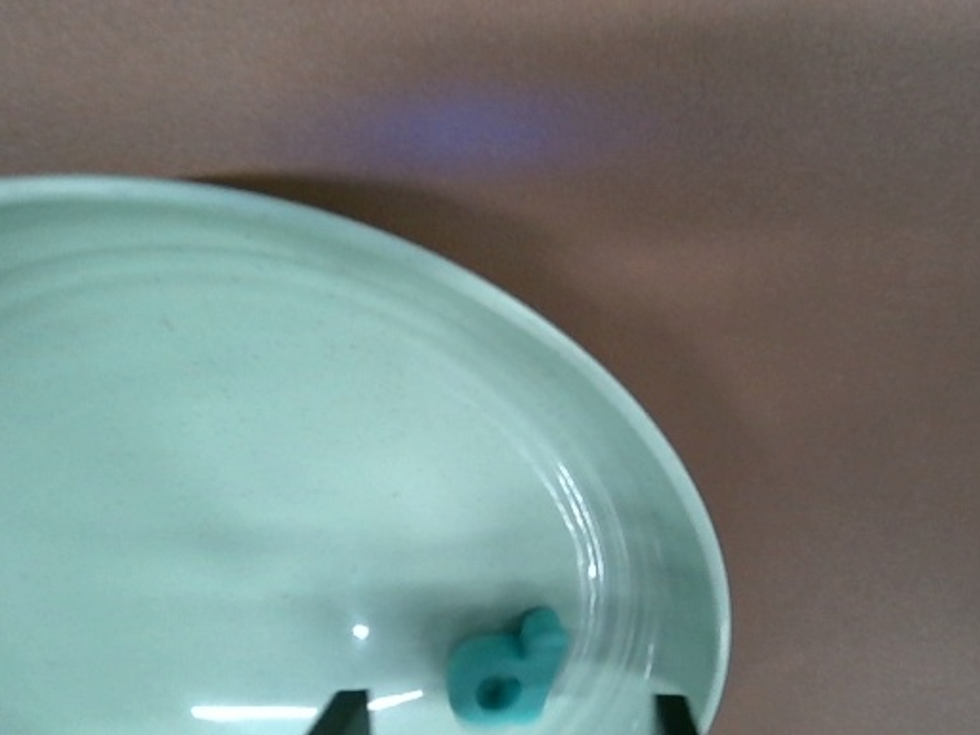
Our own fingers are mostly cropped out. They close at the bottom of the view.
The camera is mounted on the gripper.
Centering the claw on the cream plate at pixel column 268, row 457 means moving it 5 cm left and 6 cm up.
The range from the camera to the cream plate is 15 cm.
